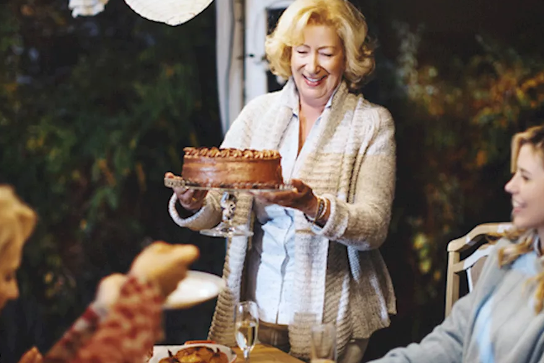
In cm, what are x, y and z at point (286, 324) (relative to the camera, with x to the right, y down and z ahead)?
(5, 50, 267)

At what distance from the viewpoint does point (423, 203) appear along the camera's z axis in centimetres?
303

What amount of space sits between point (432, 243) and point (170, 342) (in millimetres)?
1500

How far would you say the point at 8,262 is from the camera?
130cm

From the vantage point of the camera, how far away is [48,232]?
3.71 metres

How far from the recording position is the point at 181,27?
148 inches

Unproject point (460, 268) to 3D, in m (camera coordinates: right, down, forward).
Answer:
(0.62, 0.28, 2.52)

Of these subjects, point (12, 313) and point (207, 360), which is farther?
point (12, 313)

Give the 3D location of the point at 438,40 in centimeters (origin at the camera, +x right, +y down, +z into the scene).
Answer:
(61, -52, 286)

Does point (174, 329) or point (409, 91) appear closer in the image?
point (409, 91)

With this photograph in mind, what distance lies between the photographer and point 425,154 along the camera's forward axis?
9.87 feet

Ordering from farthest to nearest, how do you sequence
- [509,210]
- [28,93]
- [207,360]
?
[28,93] → [509,210] → [207,360]

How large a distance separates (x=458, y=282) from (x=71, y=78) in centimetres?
207

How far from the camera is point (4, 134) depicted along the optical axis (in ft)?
11.7

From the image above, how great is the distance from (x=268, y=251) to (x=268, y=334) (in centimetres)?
30

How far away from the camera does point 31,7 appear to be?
3591 millimetres

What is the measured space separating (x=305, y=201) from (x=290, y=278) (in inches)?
14.4

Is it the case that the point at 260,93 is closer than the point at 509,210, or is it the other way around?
the point at 509,210

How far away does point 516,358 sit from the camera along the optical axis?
1758 mm

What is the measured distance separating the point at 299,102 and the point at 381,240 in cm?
61

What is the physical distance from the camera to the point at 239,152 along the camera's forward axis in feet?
8.18

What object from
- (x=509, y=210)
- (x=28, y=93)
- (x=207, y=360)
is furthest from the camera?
(x=28, y=93)

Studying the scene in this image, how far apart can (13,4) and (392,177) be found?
199 centimetres
